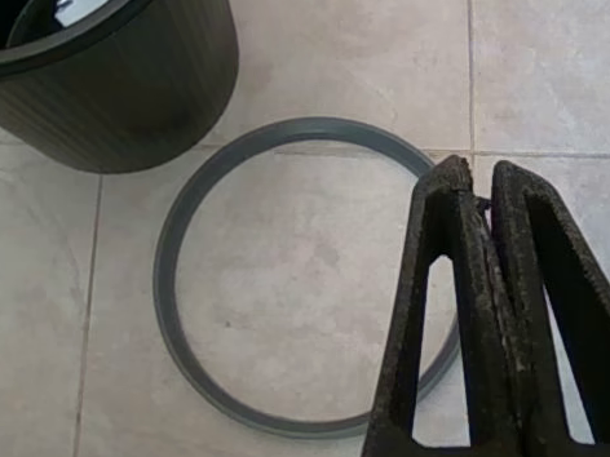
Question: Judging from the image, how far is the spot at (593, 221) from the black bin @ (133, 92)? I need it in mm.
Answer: 374 millimetres

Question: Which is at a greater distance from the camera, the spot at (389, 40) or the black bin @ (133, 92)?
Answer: the spot at (389, 40)

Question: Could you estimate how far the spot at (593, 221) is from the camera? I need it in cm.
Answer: 66.3 centimetres

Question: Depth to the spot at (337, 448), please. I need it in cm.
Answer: 64.5 centimetres

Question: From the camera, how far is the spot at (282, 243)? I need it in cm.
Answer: 68.2 centimetres

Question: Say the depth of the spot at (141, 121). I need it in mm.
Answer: 594 millimetres

